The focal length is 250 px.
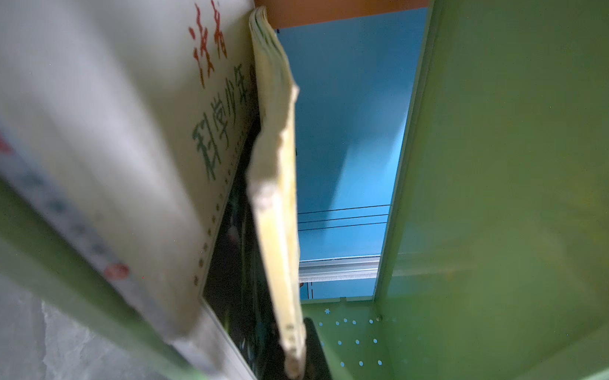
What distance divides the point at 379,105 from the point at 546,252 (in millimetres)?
224

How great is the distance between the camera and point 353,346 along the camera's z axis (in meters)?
0.423

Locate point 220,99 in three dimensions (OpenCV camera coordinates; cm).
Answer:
(-3.8, -3.8, 11.1)

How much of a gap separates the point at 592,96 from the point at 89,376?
1.025 ft

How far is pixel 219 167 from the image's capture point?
10.2cm

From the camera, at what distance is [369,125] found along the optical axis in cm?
32.4

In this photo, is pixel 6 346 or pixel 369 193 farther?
pixel 369 193

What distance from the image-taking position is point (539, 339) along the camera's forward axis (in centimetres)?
11.8

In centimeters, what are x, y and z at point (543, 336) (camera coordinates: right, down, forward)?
(10.7, 6.2, 11.6)

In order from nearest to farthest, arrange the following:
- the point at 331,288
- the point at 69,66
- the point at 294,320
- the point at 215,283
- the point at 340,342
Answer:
the point at 69,66 → the point at 294,320 → the point at 215,283 → the point at 340,342 → the point at 331,288

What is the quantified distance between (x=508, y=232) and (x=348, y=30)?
0.196m

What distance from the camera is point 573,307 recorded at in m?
0.101

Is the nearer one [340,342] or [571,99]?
[571,99]

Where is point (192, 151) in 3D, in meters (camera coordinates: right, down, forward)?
(-0.037, -0.012, 0.082)

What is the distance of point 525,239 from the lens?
12.4cm

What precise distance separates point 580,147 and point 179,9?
15.0cm

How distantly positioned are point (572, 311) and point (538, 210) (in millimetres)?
39

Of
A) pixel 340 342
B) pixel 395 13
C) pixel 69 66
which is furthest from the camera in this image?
pixel 340 342

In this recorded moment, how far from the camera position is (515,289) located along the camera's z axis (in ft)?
0.432

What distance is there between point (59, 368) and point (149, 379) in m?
0.102

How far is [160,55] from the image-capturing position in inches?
2.68

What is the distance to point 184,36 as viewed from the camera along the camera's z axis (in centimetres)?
8.2

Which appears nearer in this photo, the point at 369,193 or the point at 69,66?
the point at 69,66
